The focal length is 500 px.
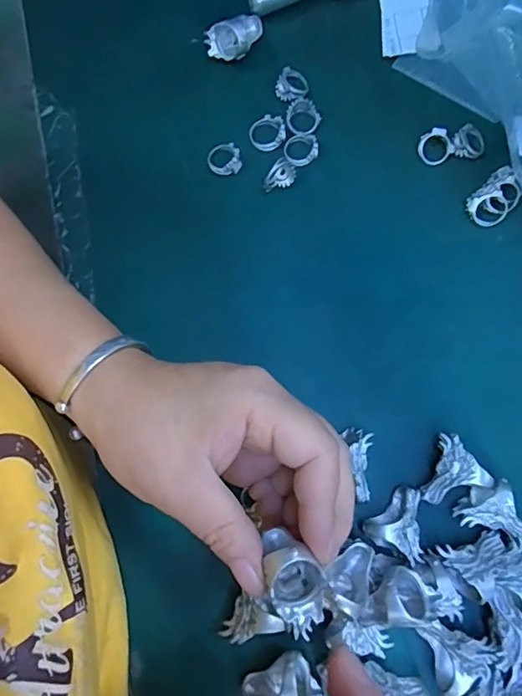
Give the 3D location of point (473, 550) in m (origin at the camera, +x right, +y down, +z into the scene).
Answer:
(0.114, 0.108, 0.269)

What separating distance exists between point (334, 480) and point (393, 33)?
0.314m

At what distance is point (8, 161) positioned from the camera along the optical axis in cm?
121.1

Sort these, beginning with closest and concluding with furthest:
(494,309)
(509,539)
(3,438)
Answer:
(3,438) → (509,539) → (494,309)

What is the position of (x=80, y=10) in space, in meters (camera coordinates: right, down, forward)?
(-0.130, -0.242, 0.360)

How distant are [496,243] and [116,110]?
26.9 cm

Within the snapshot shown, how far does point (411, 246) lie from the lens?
318 mm

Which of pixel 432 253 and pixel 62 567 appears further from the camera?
pixel 432 253

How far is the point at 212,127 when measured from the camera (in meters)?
0.334

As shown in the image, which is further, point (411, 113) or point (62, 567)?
point (411, 113)

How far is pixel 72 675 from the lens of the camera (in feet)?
0.626

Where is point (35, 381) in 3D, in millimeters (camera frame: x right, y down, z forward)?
(-97, 15, 215)

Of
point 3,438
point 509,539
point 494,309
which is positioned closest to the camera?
point 3,438

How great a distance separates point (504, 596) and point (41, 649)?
223 millimetres

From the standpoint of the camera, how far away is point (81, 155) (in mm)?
333

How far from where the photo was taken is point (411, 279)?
31.4 cm

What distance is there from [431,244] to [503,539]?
0.178 meters

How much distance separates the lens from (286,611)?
191mm

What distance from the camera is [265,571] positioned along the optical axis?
0.620 ft

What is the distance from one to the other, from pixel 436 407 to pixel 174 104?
0.866ft

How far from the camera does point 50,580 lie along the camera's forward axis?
0.193 metres

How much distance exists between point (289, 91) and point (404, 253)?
133mm
